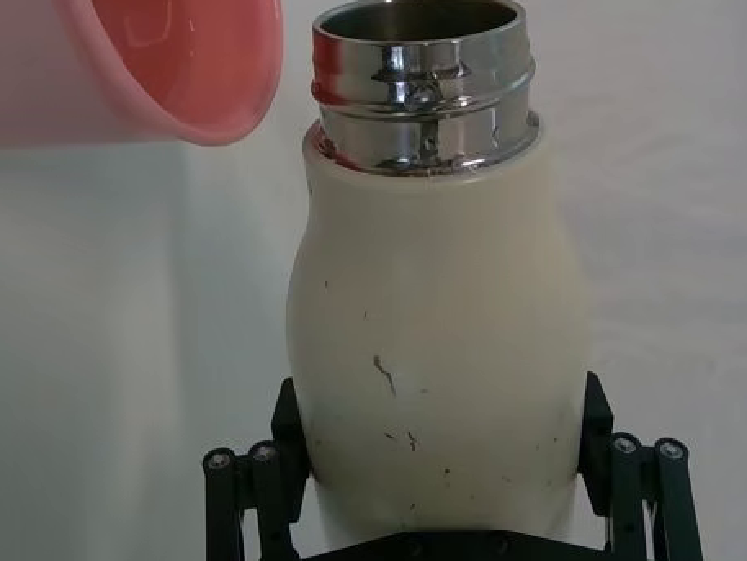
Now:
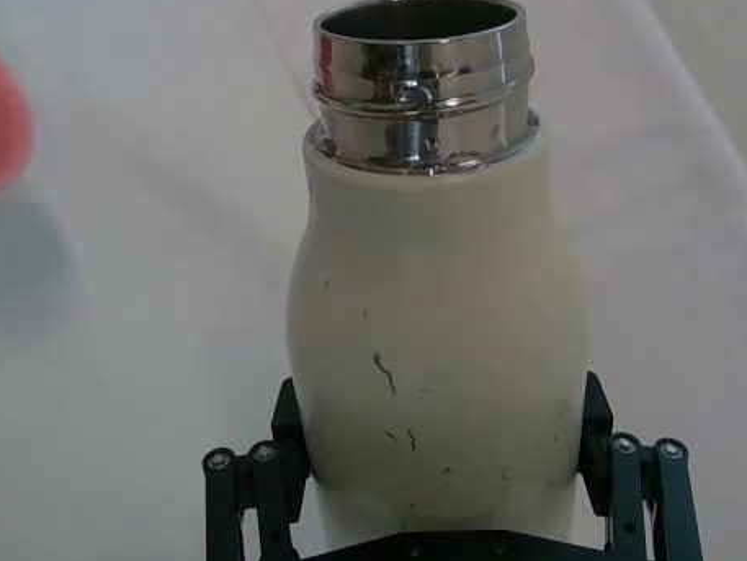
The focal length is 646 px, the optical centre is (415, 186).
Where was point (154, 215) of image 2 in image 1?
[267, 148]
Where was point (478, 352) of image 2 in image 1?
moved
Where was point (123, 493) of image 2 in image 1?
[167, 475]
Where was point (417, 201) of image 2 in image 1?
moved
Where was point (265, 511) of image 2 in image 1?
on the gripper
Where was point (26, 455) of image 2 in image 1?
[91, 412]
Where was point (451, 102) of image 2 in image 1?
moved
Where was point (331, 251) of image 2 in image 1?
on the gripper
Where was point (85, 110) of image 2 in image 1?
hidden
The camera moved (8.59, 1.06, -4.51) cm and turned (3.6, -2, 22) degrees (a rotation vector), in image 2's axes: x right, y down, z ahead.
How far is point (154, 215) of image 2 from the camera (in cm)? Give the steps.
Same point in image 1: (267, 148)
Lens distortion: small
Without the rotation = (267, 148) rotated by (-3.6, 2, -22) degrees = (294, 241)
Parallax in x = 294 − 154 = 140 px
Pixels from centre = 294 − 415 = -121 px
Depth = (focal length × move right − pixels from centre × move ahead) / parallax = (646 × 8.59 − (-121) × (-4.51)) / 140 = (5549.14 − 545.71) / 140 = 5003.43 / 140 = 35.7 cm
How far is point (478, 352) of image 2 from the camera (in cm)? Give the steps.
Same point in image 1: it moved, so can't triangulate
Estimated depth ≈ 12.0 cm
